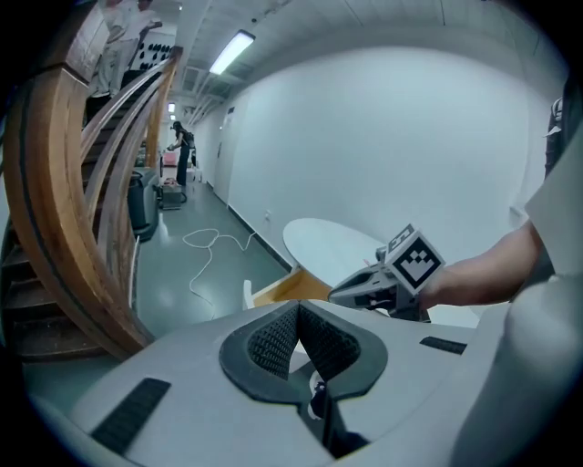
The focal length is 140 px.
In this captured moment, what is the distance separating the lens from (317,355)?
79 mm

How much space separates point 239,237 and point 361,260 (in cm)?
153.2

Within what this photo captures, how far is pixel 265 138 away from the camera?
1.406 meters

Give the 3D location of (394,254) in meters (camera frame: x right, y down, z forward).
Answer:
(0.130, 0.029, 0.156)

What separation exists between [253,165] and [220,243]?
1.045 metres

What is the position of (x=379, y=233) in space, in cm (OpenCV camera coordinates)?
(52.3, 0.1, 77.8)

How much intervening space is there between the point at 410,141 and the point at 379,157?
0.687ft

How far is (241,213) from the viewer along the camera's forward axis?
198.0cm

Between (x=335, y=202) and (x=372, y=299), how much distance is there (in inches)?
33.44

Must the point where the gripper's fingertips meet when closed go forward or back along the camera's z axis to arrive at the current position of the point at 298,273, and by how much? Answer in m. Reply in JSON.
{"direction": "forward", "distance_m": 0.440}

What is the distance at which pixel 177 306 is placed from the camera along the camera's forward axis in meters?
0.731

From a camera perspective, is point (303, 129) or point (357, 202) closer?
point (357, 202)

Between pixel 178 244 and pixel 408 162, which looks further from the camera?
pixel 178 244

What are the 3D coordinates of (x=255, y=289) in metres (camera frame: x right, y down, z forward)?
(-0.336, 0.484, 1.104)

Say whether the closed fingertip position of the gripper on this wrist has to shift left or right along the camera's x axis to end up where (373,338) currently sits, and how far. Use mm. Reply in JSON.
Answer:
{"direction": "right", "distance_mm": 30}

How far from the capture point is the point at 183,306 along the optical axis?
0.754 meters

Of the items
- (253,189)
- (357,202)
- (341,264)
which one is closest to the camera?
(341,264)

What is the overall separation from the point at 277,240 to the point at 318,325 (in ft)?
4.610

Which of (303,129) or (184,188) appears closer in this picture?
(303,129)

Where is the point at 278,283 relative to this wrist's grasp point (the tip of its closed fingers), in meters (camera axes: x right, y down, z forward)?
(-0.067, 0.124, 0.356)

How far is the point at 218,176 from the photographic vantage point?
260.1cm

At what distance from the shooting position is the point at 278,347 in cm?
7.4

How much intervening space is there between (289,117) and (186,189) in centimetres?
287.5

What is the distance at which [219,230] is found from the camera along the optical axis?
66.43 inches

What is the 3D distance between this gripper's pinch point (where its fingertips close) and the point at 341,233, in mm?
614

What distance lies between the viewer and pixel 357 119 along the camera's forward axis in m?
0.737

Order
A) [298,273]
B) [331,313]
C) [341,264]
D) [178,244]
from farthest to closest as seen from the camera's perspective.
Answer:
[178,244], [298,273], [341,264], [331,313]
